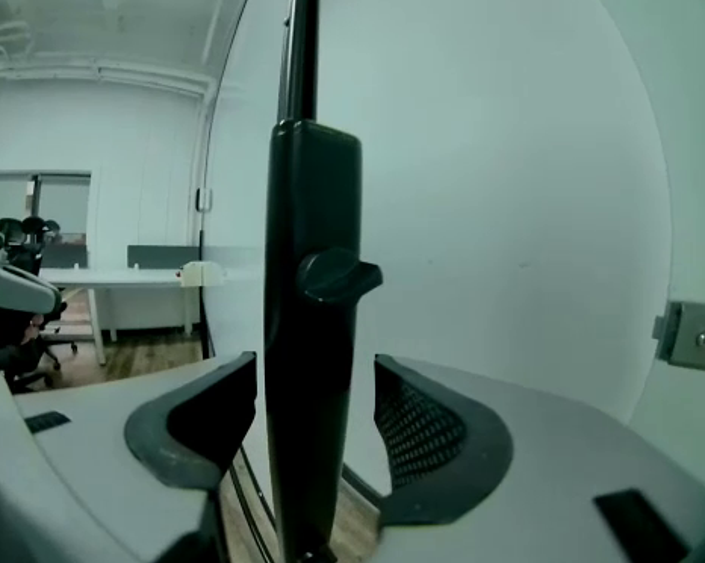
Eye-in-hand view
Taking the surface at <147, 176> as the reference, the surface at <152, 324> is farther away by 1.0 ft.
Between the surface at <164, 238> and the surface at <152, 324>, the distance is 3.2 ft.
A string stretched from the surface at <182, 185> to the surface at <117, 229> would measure 2.8 ft.
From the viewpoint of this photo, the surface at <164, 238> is 6.2 ft away.
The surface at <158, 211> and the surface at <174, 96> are 4.5 ft apart.
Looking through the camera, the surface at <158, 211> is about 5.8 ft away.
